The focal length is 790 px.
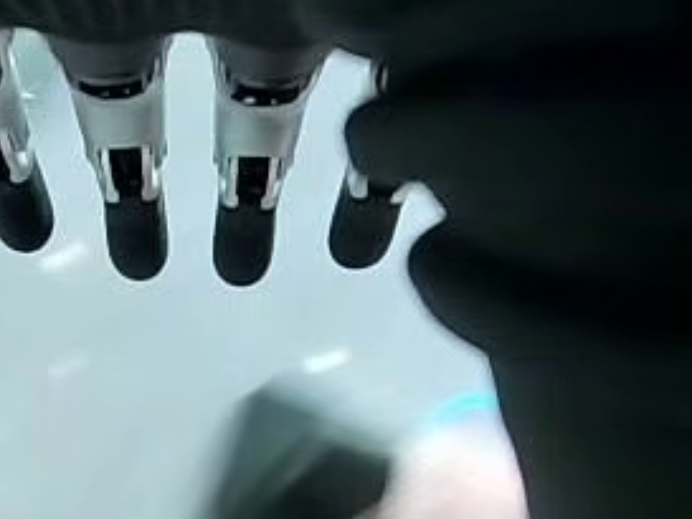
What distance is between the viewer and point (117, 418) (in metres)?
0.286

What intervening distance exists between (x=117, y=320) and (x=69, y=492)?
0.073m

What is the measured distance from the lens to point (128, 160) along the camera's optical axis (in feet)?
0.512

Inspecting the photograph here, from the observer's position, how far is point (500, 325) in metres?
0.062

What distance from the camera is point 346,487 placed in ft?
0.981

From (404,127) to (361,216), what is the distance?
0.106 m

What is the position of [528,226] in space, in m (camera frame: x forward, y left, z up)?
(0.059, -0.012, 0.002)

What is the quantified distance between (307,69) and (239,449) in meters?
0.195

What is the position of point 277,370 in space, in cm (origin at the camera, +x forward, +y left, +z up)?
(31.6, 2.7, -4.5)

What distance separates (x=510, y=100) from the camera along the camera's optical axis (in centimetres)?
5.5

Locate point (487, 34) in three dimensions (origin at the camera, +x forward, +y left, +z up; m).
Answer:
(0.055, -0.008, 0.014)

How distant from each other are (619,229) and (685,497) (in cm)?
1.9

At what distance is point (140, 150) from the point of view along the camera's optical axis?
0.504 ft

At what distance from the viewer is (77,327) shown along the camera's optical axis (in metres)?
0.300

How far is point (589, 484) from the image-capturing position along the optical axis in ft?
0.200

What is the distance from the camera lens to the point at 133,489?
27.4 centimetres
